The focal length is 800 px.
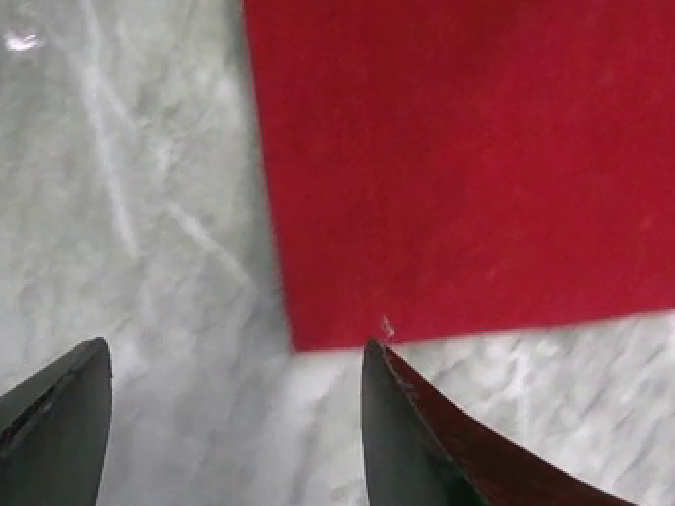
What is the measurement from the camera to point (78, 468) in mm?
121

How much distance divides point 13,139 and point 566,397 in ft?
0.481

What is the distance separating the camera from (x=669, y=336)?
20.2 centimetres

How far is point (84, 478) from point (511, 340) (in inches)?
4.39

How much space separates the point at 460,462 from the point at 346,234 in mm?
99

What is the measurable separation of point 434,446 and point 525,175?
0.102m

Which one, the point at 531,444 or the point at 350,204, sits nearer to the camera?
the point at 350,204

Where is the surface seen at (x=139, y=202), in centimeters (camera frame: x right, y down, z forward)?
(-4.6, -1.2, 18.1)

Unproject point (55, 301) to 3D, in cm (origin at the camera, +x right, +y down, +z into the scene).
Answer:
(-6.7, 1.2, 18.6)

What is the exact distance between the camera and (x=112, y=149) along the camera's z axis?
6.98 inches

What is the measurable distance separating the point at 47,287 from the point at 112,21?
6.4cm

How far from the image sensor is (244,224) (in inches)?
7.28

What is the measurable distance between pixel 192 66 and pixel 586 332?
0.113 m

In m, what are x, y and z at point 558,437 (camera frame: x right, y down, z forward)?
(0.055, 0.047, 0.207)

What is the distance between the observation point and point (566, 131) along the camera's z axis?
181mm

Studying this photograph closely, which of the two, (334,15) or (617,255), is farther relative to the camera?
(617,255)

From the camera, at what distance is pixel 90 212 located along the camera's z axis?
0.181m

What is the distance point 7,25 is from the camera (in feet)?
0.551

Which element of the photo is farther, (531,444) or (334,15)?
(531,444)

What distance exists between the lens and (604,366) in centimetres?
20.3

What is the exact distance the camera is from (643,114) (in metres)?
0.182
